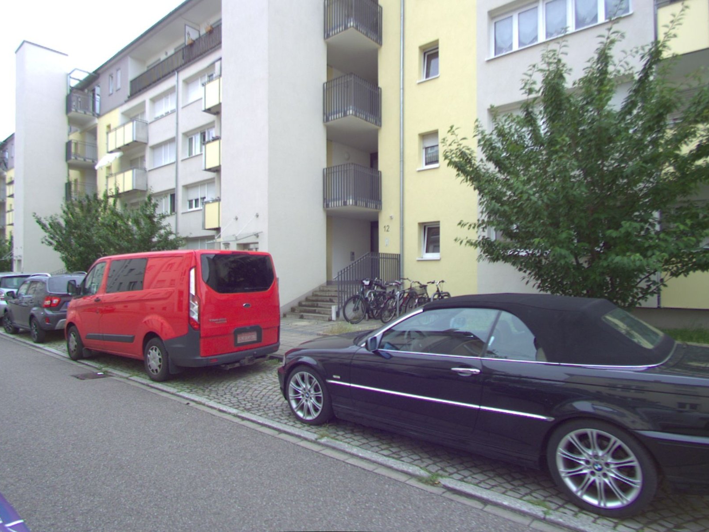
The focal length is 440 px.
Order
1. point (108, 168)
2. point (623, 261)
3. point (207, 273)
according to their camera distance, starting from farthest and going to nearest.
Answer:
point (108, 168)
point (623, 261)
point (207, 273)

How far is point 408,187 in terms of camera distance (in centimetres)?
1443

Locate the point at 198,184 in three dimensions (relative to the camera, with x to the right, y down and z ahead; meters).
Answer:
(-8.10, -4.10, 22.42)

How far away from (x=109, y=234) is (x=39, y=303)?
1114cm

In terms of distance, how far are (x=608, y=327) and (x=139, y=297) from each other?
6.09 m

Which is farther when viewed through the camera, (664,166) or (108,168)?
(108,168)

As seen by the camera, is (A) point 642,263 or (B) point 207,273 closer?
(B) point 207,273

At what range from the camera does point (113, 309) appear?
7.07 m

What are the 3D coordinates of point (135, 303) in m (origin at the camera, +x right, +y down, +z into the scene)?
(-3.40, 0.56, 6.67)

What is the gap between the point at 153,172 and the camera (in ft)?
82.0

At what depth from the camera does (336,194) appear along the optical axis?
1659cm

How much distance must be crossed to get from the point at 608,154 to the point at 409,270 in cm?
790

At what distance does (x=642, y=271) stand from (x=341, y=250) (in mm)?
10687

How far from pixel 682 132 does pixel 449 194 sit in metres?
6.85

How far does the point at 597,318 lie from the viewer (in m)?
3.29

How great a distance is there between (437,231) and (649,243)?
33.0ft

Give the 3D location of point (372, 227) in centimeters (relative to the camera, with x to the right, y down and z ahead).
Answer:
(72, -152, 1812)

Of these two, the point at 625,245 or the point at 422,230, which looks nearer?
the point at 625,245

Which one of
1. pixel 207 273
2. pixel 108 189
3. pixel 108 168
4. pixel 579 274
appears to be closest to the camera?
pixel 207 273

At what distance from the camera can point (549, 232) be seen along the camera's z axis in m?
8.04

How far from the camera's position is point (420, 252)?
1432 cm

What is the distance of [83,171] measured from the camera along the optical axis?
3152cm

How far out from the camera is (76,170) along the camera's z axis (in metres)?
30.9
